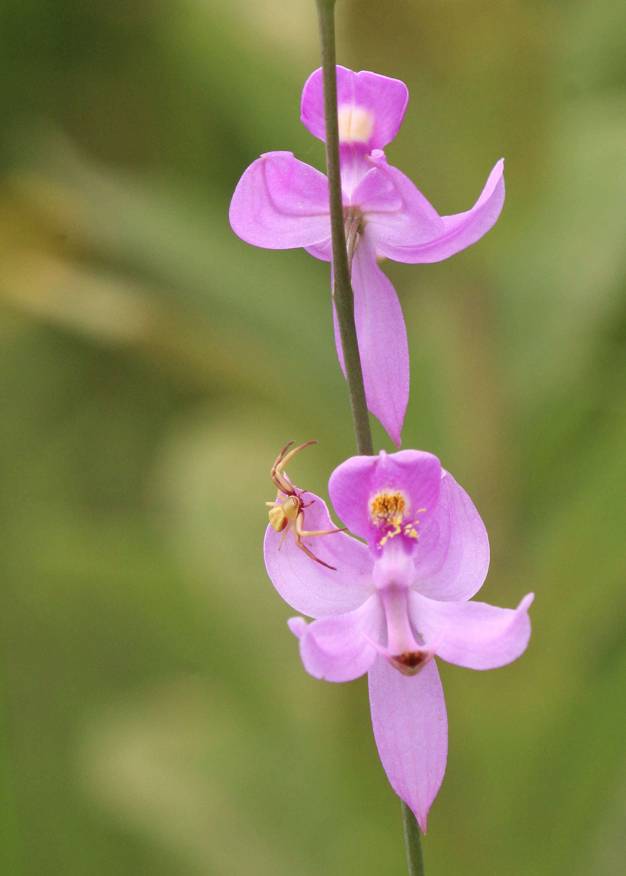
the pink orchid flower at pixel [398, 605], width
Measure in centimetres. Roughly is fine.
Best guess: 2 centimetres.
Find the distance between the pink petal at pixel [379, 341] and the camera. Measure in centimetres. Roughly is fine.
13 centimetres or so.
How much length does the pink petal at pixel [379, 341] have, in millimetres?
Approximately 22 millimetres.
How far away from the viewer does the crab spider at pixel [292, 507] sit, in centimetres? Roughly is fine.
It's about 12 centimetres away.
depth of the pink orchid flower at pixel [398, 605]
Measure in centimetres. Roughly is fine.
The depth is 13 centimetres.
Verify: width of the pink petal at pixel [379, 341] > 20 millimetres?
nope
